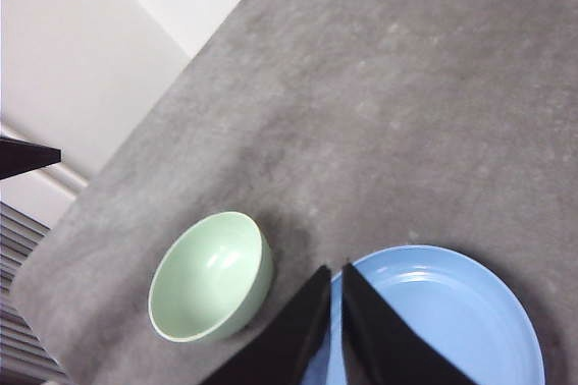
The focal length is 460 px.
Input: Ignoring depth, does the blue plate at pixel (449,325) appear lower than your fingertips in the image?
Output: yes
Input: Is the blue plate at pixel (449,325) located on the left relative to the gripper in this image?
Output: no
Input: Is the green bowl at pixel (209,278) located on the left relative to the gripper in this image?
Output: yes
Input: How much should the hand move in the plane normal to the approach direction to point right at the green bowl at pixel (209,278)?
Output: left 13.8 centimeters / down 22.4 centimeters
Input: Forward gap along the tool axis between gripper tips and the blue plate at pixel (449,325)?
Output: ~19.1 centimeters
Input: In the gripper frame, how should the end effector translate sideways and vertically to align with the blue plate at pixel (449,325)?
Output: right 9.0 centimeters / down 17.5 centimeters
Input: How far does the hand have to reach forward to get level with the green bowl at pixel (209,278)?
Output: ~32.7 centimeters
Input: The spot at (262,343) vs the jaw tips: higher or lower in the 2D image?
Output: lower
